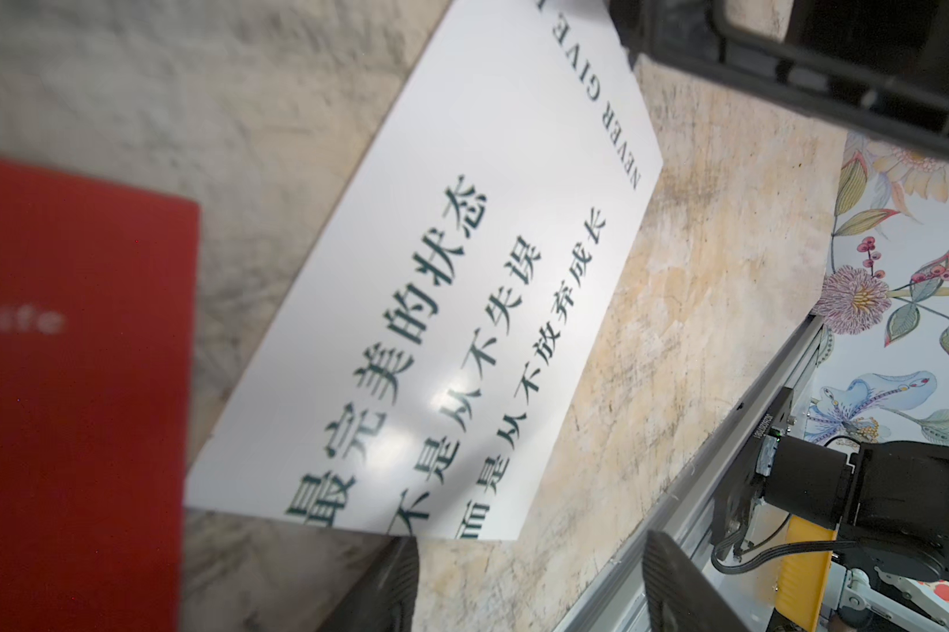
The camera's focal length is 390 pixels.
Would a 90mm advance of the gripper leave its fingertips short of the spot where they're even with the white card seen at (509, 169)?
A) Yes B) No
B) No
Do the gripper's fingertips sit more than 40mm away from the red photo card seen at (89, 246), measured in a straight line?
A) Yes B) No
A) Yes
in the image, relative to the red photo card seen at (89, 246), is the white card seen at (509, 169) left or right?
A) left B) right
B) right
